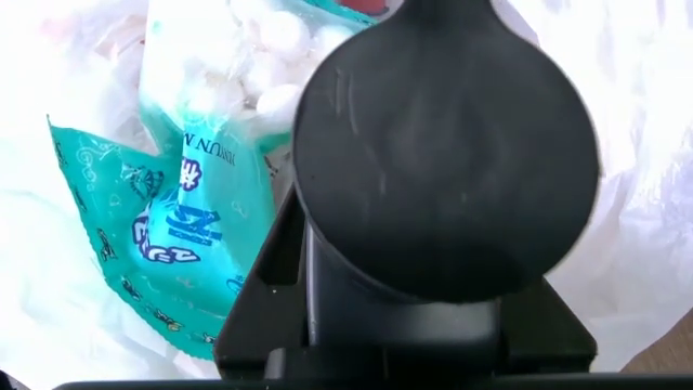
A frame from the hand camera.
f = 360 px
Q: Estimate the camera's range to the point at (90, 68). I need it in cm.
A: Close to 18.5 cm.
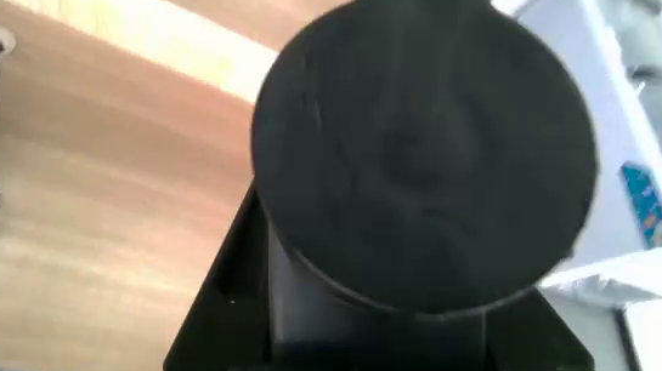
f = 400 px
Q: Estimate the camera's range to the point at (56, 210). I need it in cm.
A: Close to 50.2 cm.
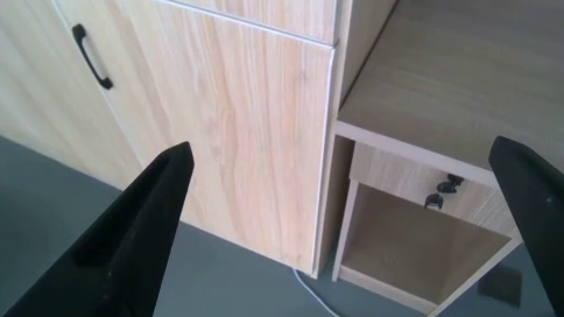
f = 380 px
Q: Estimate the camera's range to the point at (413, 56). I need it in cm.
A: Close to 58.5 cm.
